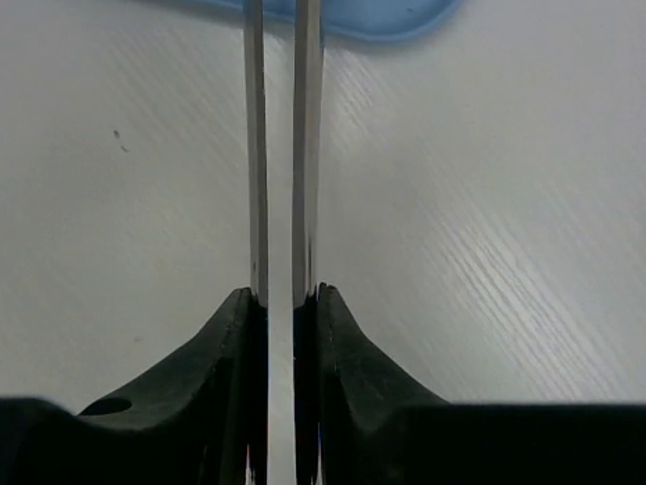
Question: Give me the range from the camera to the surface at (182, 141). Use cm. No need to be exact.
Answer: The camera is 22 centimeters from the surface at (182, 141).

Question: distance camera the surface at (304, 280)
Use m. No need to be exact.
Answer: Around 0.22 meters.

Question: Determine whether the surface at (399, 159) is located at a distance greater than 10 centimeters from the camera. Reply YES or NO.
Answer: YES

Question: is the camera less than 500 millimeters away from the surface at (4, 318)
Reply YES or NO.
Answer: YES

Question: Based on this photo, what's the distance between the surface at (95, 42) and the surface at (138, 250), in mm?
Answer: Roughly 86 millimeters.

